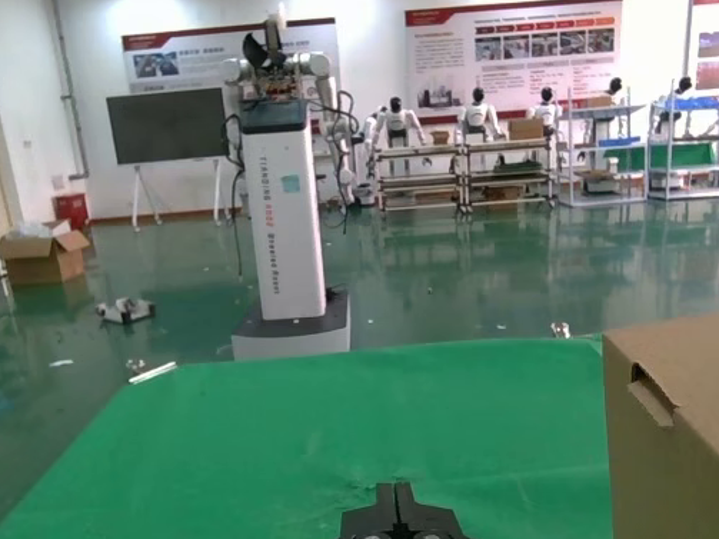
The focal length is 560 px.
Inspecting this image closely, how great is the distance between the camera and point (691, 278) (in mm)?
3499

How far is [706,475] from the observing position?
210 millimetres

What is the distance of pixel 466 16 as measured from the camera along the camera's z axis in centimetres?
623.3

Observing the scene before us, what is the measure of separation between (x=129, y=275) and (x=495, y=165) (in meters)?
3.750

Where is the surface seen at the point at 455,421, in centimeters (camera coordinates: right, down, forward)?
(12.0, 19.0, 69.8)

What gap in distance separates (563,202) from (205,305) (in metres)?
3.823

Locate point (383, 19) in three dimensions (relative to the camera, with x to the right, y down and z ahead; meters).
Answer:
(0.267, -2.762, 6.290)

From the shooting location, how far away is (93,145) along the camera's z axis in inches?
263.88

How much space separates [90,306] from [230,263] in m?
1.195

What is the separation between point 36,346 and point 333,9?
4772 mm

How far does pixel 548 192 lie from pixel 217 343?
408.6cm

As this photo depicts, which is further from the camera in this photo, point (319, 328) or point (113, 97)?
point (113, 97)

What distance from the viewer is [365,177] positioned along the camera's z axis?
20.268 ft

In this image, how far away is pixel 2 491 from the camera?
1.926 meters

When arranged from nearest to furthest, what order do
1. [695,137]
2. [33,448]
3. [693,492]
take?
1. [693,492]
2. [33,448]
3. [695,137]

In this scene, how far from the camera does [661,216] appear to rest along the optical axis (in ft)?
16.702

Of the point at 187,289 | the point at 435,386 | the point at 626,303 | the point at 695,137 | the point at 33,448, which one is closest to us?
the point at 435,386

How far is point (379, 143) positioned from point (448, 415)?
18.105 feet

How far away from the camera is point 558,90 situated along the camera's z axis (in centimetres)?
637.7

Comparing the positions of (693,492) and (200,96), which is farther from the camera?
(200,96)

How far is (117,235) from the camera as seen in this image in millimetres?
6342

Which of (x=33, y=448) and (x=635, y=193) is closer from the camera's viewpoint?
(x=33, y=448)

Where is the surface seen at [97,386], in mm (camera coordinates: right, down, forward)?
(-1269, 568, 2674)
